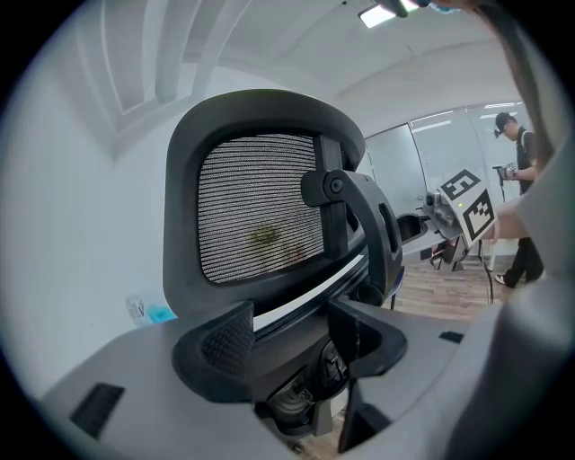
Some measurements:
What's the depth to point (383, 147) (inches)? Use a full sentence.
Relative to the camera, point (383, 147) sits at a depth of 80.7 inches.
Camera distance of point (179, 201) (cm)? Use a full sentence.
The distance between the lens and point (179, 201) is 7.4 centimetres.
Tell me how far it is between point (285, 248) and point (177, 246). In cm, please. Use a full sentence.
The actual distance between point (285, 248) and point (177, 246) is close to 7.7 centimetres.
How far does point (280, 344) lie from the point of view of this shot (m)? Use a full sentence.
The depth of point (280, 344) is 0.075 metres.
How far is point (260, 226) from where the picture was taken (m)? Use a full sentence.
Along the camera's viewing axis, point (260, 226) is 0.101 metres out.
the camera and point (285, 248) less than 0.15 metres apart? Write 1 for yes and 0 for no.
1
